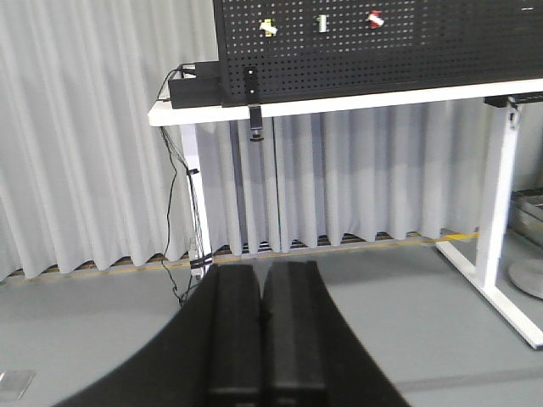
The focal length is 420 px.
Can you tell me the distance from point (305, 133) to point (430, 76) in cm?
75.0

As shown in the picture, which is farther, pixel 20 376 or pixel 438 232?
pixel 438 232

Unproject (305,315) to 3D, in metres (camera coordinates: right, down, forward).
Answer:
(0.010, 0.028, 0.092)

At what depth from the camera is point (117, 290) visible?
1.783m

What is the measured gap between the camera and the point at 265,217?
6.263 ft

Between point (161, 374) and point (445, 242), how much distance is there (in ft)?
6.849

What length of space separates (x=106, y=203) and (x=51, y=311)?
1.590 ft

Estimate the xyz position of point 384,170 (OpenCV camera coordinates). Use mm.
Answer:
(566, -69, 1900)

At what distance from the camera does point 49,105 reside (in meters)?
1.692

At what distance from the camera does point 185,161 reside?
4.271ft

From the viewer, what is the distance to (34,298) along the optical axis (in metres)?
1.768

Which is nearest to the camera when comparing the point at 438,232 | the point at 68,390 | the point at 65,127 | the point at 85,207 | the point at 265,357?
the point at 265,357

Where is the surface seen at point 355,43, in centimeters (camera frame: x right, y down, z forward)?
(22.9, -34.1, 100.4)

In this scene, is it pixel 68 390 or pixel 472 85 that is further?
pixel 68 390

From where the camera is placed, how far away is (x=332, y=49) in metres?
1.003

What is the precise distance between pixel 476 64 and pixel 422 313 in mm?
903

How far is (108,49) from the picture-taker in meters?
1.625

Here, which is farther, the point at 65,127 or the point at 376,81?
the point at 65,127

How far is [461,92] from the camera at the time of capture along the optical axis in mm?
1054

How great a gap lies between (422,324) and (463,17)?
100.8cm

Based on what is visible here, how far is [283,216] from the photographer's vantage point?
1882 millimetres

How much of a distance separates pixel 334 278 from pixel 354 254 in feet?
0.702

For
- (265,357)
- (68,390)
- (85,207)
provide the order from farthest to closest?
(85,207) > (68,390) > (265,357)
